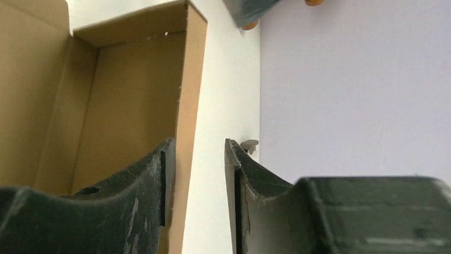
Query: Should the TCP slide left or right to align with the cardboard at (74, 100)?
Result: Left.
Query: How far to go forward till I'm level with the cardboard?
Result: Roughly 85 mm.
